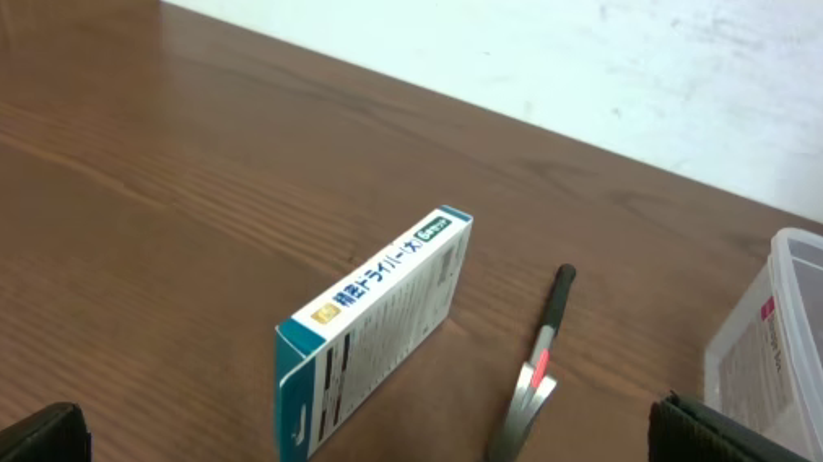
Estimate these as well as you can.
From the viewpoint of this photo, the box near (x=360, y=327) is 22.7 cm away.
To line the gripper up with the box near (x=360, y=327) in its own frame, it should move 1.1 cm to the left and 6.2 cm down.
